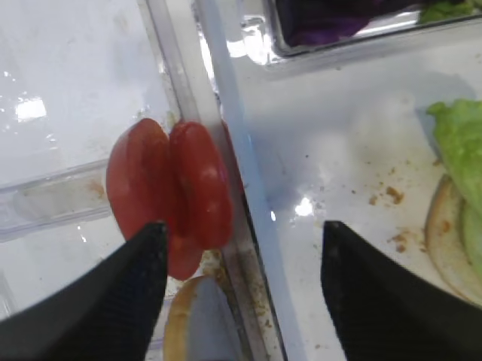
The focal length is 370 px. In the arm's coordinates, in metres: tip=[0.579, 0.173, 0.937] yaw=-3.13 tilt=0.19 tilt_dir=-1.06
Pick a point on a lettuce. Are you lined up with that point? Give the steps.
Lettuce: at (457, 131)
Spot straight below the gripper: (258, 172)
Error right in the picture ≈ 0.094 m
Error up in the picture ≈ 0.030 m
Picture right, in the arm's axes = (cos(yaw), sin(yaw)) = (cos(-3.13), sin(-3.13)) = (-1.000, -0.012)
Picture up, in the arm's axes = (-sin(yaw), cos(yaw)) = (0.012, -1.000)
Move = error right × picture right + error up × picture up = 0.094 × (-1.000, -0.012) + 0.030 × (0.012, -1.000) = (-0.094, -0.031) m
New position = tip + move = (0.579, 0.173) + (-0.094, -0.031) = (0.485, 0.142) m
Length of the move = √((-0.094)² + (-0.031)²) = 0.099 m
Lined up (within 0.02 m)? 0.099 ≥ 0.02, so no
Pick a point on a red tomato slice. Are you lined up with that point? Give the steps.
Red tomato slice: at (198, 163)
Spot straight below the gripper: (258, 172)
Error right in the picture ≈ -0.024 m
Error up in the picture ≈ 0.019 m
Picture right, in the arm's axes = (cos(yaw), sin(yaw)) = (cos(-3.13), sin(-3.13)) = (-1.000, -0.012)
Picture up, in the arm's axes = (-sin(yaw), cos(yaw)) = (0.012, -1.000)
Move = error right × picture right + error up × picture up = -0.024 × (-1.000, -0.012) + 0.019 × (0.012, -1.000) = (0.024, -0.019) m
New position = tip + move = (0.579, 0.173) + (0.024, -0.019) = (0.603, 0.154) m
Length of the move = √(0.024² + (-0.019)²) = 0.031 m
Lined up (within 0.02 m)? 0.031 ≥ 0.02, so no
